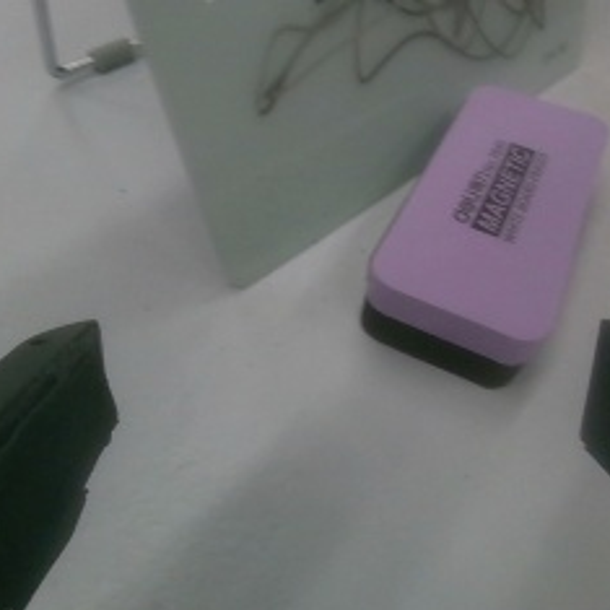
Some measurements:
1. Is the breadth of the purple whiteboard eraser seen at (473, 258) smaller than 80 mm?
yes
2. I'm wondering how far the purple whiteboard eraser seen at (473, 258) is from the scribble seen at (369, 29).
8.3 cm
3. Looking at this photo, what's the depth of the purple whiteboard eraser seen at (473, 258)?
16.0 cm
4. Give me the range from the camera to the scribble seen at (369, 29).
18.0 cm
